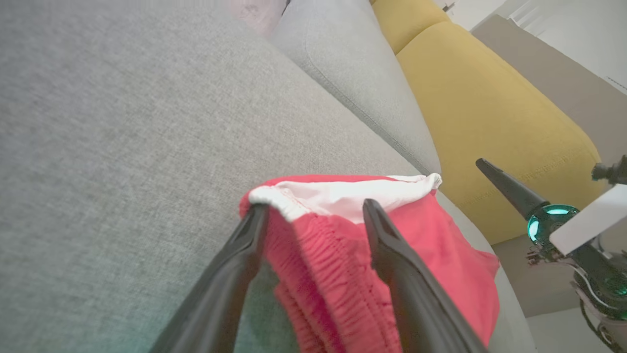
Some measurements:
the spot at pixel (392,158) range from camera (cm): 34.1
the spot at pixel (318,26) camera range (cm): 58.5
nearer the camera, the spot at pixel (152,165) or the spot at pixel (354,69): spot at pixel (152,165)
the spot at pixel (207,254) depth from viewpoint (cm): 10.7
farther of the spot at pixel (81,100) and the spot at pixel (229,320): spot at pixel (81,100)
